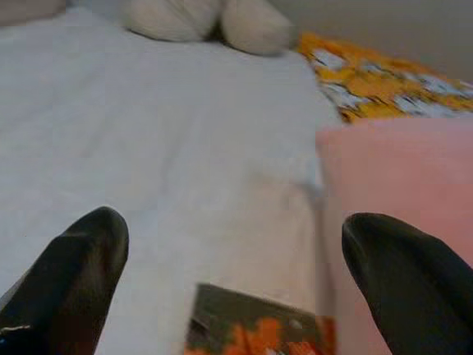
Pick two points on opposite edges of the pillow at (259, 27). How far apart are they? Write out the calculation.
True span ≈ 19.6 cm
Endpoints: (222, 27), (292, 27)
Apparent span = 292 - 222 = 70 px
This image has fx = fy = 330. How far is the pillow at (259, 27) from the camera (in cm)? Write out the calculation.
Distance from the camera = focal length × true span / apparent span = 330 × 19.6 / 70 = 92.4 cm
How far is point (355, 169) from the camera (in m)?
0.271
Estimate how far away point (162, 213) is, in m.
0.340
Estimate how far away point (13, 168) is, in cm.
35.4
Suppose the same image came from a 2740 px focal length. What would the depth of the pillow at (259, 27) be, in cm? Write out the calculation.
Distance from the camera = focal length × true span / apparent span = 2740 × 19.6 / 70 = 767.2 cm
